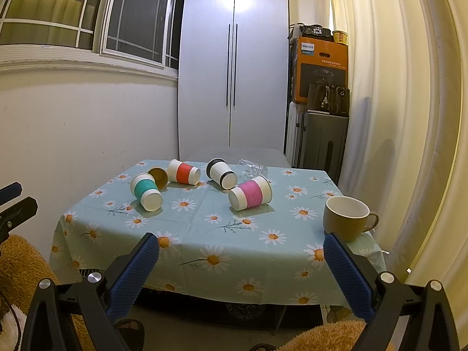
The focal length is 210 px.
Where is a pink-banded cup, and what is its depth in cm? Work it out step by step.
Location: (250, 193)
Edges: (229, 200), (271, 187)
Size in pixels = sqrt((271 - 229)^2 + (200 - 187)^2) = 44 px
Actual size: about 10.6 cm
Depth = focal length * actual size / size in pixels = 210 * 10.6 / 44 = 50.6 cm
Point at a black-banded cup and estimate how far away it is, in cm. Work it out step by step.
Location: (221, 172)
Edges: (215, 182), (228, 166)
Size in pixels = sqrt((228 - 215)^2 + (182 - 166)^2) = 21 px
Actual size: about 6.2 cm
Depth = focal length * actual size / size in pixels = 210 * 6.2 / 21 = 62.0 cm
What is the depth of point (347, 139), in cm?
121.8
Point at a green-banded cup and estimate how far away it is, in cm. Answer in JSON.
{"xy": [146, 190], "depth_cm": 45.7}
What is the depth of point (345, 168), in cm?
124.1
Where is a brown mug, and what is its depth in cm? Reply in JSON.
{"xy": [348, 218], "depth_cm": 34.2}
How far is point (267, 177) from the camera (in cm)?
71.4
